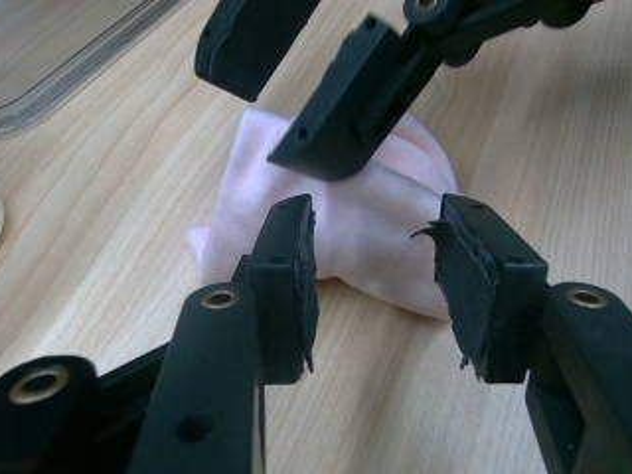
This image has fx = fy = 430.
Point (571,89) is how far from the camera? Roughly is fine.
20 cm

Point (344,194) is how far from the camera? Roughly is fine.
11 cm

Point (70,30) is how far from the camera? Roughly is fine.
26 cm

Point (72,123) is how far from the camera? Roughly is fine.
22 cm

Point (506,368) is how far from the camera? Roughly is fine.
7 cm

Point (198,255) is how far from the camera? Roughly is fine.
16 cm

